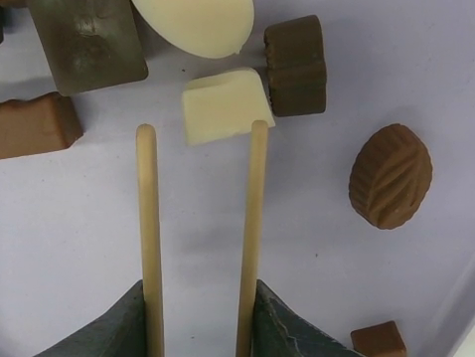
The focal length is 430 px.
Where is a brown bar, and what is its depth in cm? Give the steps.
Position in the image: (14, 128)
Opposite edges: (11, 100), (19, 156)
Apparent span = sqrt((19 - 11)^2 + (156 - 100)^2) = 57 px
True span: about 1.6 cm
Distance = focal length * true span / apparent span = 430 * 1.6 / 57 = 12.1 cm
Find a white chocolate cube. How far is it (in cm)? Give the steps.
Position in the image: (226, 104)
Opposite edges: (183, 115), (265, 95)
Apparent span = sqrt((265 - 183)^2 + (115 - 95)^2) = 84 px
True span: about 2.4 cm
Distance = focal length * true span / apparent span = 430 * 2.4 / 84 = 12.3 cm
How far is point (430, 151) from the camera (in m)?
0.154
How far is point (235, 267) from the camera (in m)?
0.179
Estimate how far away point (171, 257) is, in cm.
17.6
